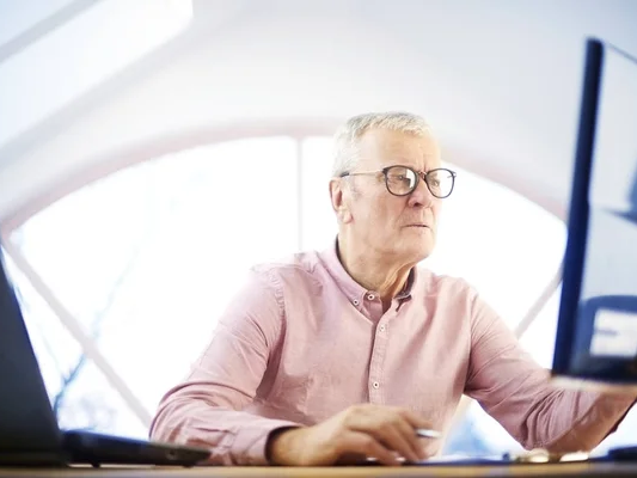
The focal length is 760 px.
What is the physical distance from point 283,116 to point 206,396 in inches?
114

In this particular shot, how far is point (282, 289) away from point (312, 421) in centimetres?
29

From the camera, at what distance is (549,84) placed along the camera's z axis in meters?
3.69

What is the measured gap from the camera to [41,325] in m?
3.91

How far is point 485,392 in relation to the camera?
1713 mm

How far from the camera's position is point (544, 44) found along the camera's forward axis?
356cm

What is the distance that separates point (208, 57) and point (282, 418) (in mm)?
2699

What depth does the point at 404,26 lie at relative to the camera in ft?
12.6

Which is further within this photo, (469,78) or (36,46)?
(469,78)

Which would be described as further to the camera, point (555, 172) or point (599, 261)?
point (555, 172)

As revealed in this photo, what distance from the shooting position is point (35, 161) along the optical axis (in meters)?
3.77

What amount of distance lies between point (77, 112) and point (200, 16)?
0.78m

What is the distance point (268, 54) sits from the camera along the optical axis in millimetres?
4054

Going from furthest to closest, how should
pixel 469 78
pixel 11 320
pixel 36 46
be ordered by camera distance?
pixel 469 78
pixel 36 46
pixel 11 320

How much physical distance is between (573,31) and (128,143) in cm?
225

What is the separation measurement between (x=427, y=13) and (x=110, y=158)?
1772 mm

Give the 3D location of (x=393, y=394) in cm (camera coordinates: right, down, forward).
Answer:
(16, 34, 165)

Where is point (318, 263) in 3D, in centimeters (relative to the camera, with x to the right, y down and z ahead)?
(0, 6, 184)

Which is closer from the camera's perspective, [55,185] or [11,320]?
[11,320]

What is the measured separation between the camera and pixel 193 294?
165 inches

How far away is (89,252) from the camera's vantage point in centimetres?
410

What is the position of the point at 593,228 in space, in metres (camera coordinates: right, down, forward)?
(0.29, -0.01, 0.80)

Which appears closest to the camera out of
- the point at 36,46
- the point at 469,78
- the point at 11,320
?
the point at 11,320
